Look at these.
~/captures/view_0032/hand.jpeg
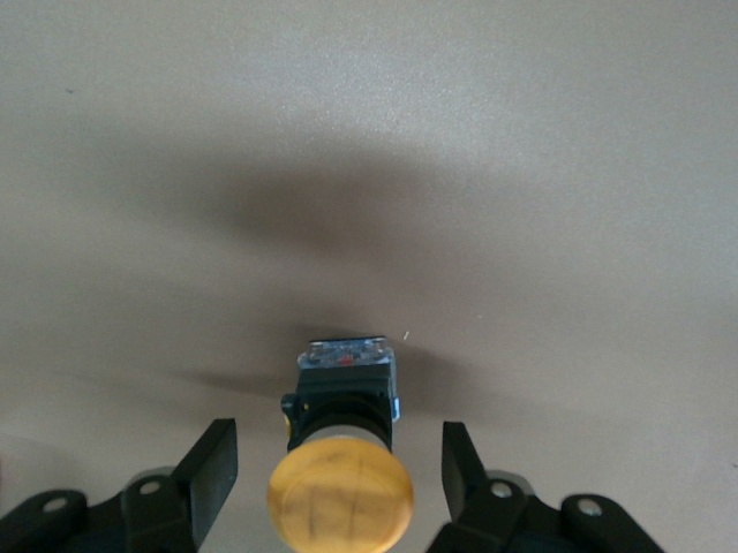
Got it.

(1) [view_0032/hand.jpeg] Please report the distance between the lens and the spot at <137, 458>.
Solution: approx. 196mm
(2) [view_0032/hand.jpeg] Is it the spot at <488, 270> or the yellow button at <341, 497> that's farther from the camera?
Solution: the spot at <488, 270>
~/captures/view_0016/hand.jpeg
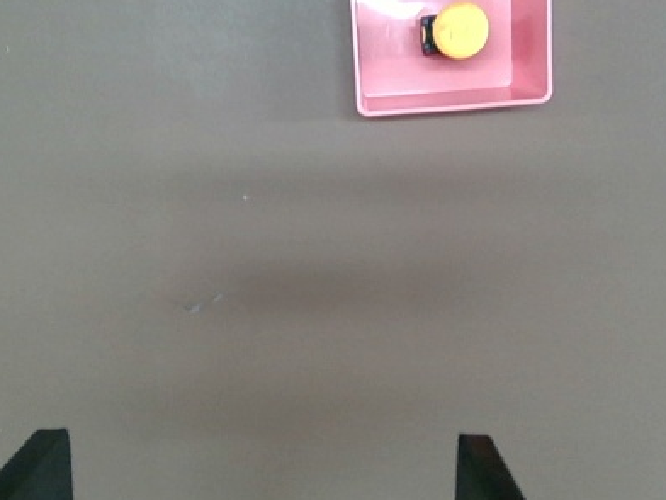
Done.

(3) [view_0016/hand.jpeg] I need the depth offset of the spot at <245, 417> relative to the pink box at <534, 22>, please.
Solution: approx. 126mm
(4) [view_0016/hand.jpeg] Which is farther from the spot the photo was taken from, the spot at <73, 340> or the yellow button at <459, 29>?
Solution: the spot at <73, 340>
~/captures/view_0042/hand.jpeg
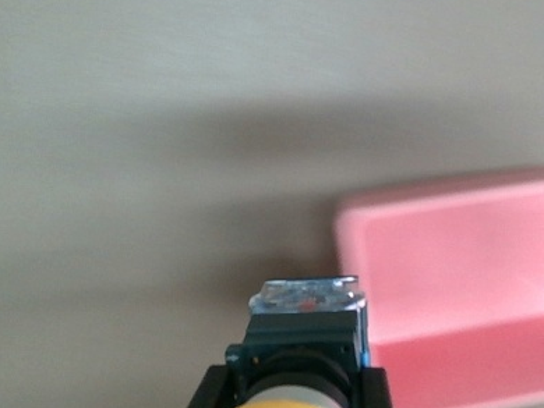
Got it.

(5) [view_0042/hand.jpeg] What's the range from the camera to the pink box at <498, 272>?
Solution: approx. 314mm
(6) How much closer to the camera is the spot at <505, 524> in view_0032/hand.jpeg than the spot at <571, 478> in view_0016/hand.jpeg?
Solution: 553mm
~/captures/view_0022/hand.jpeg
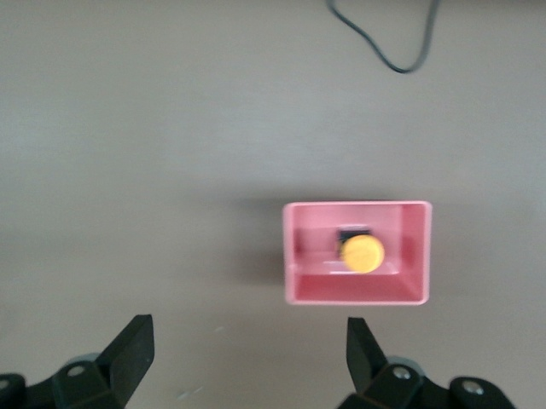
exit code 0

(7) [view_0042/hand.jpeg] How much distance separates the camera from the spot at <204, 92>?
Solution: approx. 292mm
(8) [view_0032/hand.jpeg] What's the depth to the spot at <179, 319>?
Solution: approx. 179mm
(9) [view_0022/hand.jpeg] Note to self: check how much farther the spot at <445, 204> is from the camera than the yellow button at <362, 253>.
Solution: approx. 65mm
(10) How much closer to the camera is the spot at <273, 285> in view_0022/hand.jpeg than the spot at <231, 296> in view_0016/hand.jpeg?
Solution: 163mm
